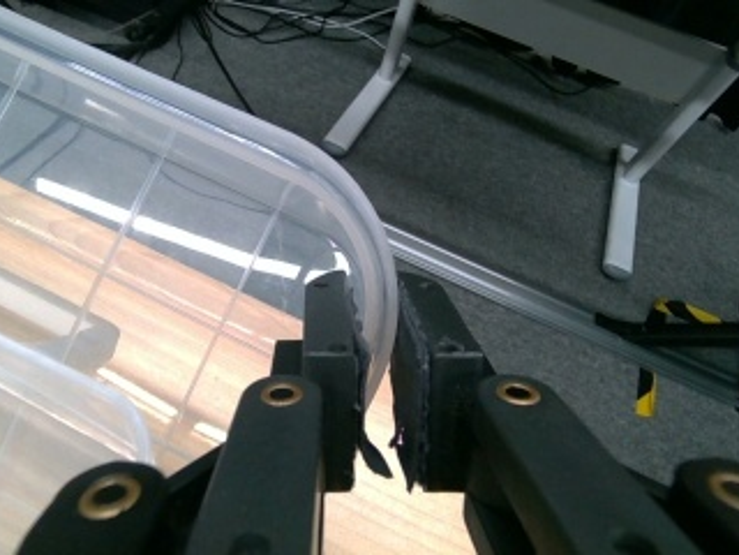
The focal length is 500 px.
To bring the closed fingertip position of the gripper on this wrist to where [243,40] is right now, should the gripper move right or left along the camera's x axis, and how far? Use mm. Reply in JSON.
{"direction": "left", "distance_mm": 374}

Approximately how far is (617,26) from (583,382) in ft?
2.720

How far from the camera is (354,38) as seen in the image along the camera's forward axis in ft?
5.168

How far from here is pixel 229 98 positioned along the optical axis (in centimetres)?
132.8

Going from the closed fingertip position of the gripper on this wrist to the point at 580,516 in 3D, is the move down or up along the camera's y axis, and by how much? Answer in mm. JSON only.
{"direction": "down", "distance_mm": 17}

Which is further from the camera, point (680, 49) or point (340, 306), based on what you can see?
point (680, 49)

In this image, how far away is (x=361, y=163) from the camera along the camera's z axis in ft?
4.283

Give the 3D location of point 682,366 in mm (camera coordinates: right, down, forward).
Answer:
(696, 199, 1175)

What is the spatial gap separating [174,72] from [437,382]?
1.483m

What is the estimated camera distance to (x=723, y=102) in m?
1.649

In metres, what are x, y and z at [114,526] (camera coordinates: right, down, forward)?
(-0.026, 0.025, 0.048)

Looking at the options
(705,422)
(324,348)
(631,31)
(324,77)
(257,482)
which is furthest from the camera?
(324,77)

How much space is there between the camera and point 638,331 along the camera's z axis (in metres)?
1.136

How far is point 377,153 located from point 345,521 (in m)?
1.178

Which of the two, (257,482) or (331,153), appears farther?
(331,153)

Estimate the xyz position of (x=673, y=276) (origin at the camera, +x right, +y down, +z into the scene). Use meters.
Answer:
(0.764, -0.003, 1.329)

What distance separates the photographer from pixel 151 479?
5.5 cm

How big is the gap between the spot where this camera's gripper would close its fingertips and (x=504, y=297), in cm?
111.0

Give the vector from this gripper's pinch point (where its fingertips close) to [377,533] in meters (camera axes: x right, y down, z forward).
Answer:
(0.004, 0.120, 0.136)

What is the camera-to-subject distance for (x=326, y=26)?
1577 millimetres

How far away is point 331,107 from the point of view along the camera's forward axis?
1.390 metres

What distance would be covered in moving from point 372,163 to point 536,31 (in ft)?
1.701

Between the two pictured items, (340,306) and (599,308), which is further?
(599,308)

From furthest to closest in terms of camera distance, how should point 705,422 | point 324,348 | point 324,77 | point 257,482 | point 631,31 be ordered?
point 324,77, point 631,31, point 705,422, point 324,348, point 257,482

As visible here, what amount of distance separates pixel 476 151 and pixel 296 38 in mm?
651

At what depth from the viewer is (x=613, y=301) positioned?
4.080ft
